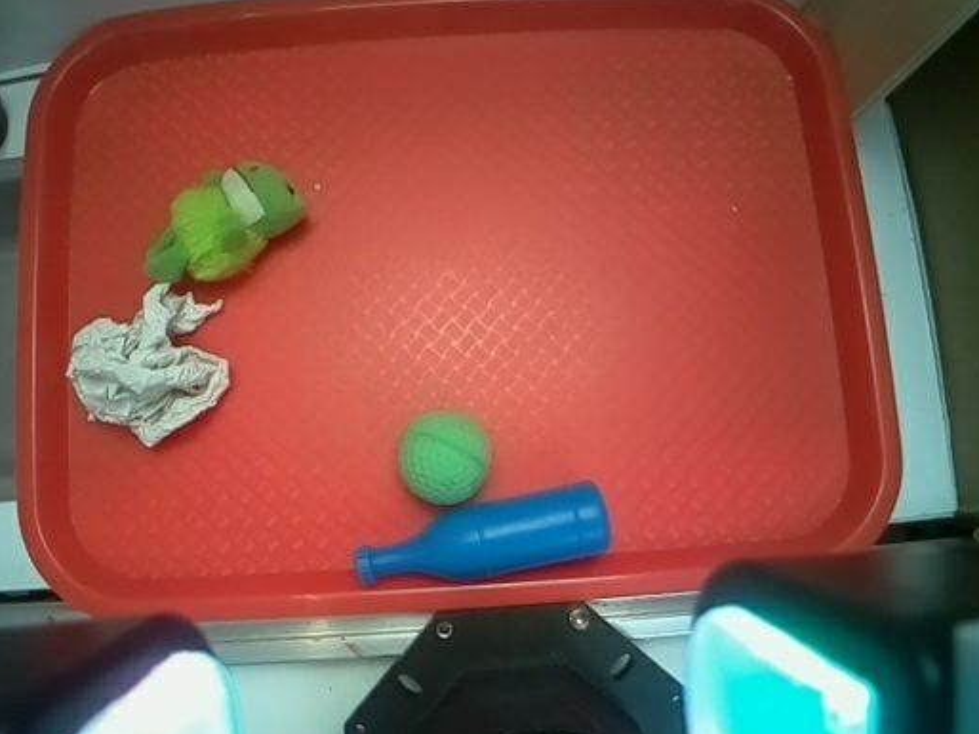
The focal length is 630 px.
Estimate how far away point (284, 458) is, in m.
0.291
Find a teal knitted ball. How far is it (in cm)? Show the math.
Position in the image: (446, 456)
Opposite edges: (444, 412), (444, 506)
Apparent size = 506 - 412 = 94 px
Physical size: about 4.1 cm
Distance from the camera = focal length * physical size / apparent size = 630 * 4.1 / 94 = 27.5 cm
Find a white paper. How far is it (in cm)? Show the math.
Position in the image: (149, 370)
Opposite edges: (131, 320), (191, 422)
Apparent size = sqrt((191 - 131)^2 + (422 - 320)^2) = 118 px
Physical size: about 5.5 cm
Distance from the camera = focal length * physical size / apparent size = 630 * 5.5 / 118 = 29.4 cm
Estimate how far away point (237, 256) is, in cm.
28.0
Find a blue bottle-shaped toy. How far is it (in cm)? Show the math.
Position in the image: (488, 534)
Opposite edges: (357, 566), (608, 516)
Apparent size = sqrt((608 - 357)^2 + (566 - 516)^2) = 256 px
Physical size: about 11.0 cm
Distance from the camera = focal length * physical size / apparent size = 630 * 11.0 / 256 = 27.1 cm
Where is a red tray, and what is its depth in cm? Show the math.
Position in the image: (654, 195)
Opposite edges: (21, 320), (875, 277)
Apparent size = sqrt((875 - 21)^2 + (320 - 277)^2) = 855 px
Physical size: about 40.7 cm
Distance from the camera = focal length * physical size / apparent size = 630 * 40.7 / 855 = 30.0 cm
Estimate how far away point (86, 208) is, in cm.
29.9
